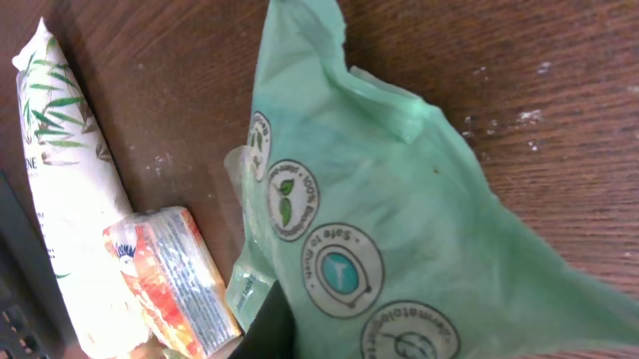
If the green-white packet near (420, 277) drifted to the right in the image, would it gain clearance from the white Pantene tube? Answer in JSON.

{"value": "yes"}

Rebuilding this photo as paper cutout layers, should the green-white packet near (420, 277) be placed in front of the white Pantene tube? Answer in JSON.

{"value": "yes"}

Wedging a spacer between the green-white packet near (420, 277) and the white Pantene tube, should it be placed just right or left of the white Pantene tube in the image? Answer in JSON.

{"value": "right"}

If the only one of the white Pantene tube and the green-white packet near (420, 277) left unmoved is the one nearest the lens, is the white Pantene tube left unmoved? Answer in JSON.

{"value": "no"}

